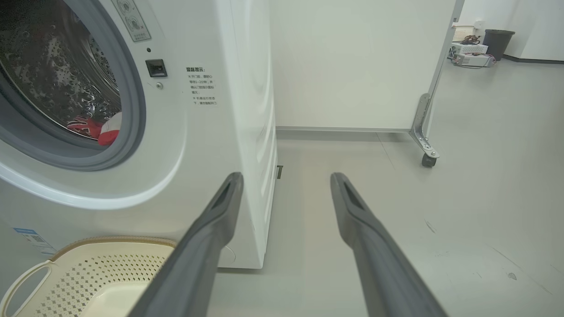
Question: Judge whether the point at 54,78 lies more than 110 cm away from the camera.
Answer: No

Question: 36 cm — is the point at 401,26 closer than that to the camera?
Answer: No

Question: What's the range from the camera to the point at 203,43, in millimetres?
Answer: About 253 mm

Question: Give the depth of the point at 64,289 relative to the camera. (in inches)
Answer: About 15.9 in

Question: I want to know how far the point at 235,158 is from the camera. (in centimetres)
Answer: About 33.0 cm

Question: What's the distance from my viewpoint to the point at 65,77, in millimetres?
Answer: About 567 mm

